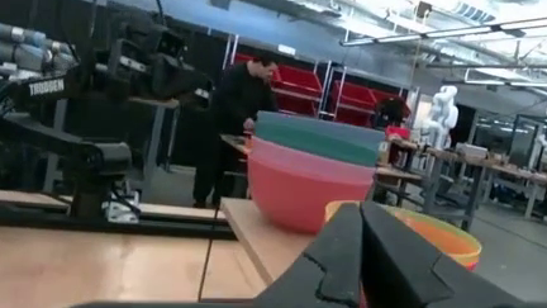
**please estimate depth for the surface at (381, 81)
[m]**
approx. 5.23 m

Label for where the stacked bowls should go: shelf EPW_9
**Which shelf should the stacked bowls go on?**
The stacked bowls should go on shelf EPW_9.

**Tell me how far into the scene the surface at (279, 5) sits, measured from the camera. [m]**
approx. 5.09 m

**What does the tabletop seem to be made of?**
Light-coloured wood

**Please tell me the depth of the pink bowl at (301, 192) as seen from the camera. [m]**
approx. 0.42 m

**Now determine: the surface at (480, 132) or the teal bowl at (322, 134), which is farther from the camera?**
the surface at (480, 132)

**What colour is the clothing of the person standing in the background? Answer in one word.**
Black

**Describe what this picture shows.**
Stacks of colourful bowls sit near a gripper in a workshop, with a black robot arm to the left and a person standing in the background.

